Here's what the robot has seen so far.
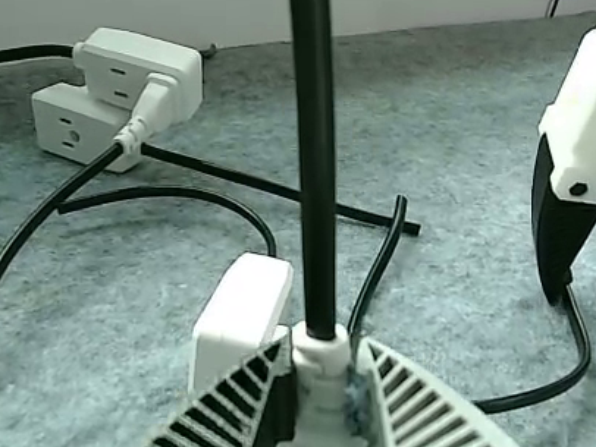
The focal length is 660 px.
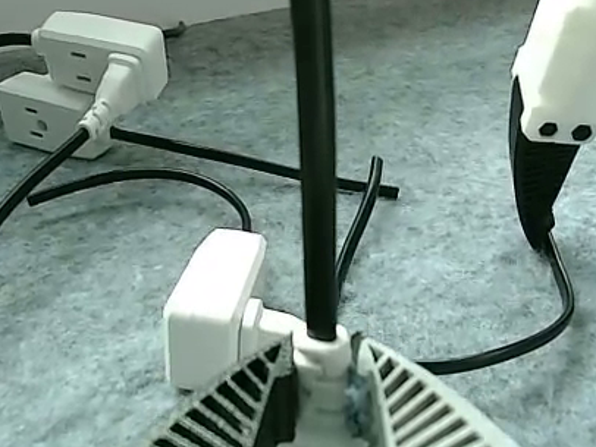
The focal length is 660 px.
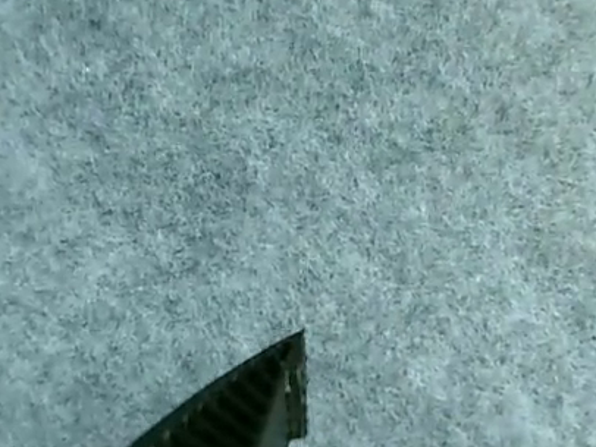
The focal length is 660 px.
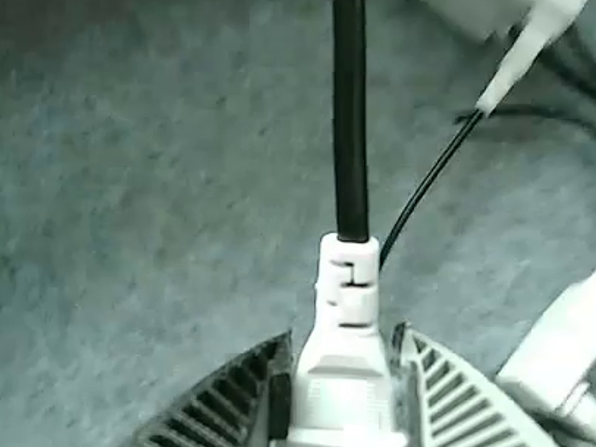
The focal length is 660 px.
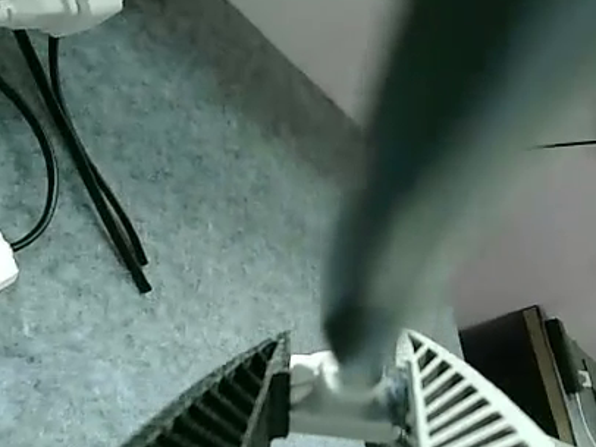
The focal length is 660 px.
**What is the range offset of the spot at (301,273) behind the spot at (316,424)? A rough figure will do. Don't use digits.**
thirty-two centimetres

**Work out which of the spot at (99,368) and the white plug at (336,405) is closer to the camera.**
the white plug at (336,405)

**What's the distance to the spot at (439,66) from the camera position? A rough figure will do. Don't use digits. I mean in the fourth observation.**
thirty centimetres

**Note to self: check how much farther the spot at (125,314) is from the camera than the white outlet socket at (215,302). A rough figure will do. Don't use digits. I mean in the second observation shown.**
four centimetres

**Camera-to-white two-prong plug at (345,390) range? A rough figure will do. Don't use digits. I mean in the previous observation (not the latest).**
twelve centimetres

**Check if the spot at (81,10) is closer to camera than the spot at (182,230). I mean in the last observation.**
yes

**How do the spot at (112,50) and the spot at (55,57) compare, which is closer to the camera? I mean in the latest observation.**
the spot at (55,57)

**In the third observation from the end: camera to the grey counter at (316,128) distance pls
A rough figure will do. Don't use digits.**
fifteen centimetres

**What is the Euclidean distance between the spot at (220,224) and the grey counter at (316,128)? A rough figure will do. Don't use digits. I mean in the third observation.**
three centimetres

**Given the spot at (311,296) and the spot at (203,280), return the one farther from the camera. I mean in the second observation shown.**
the spot at (203,280)

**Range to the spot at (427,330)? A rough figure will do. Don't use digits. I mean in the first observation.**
twenty-three centimetres

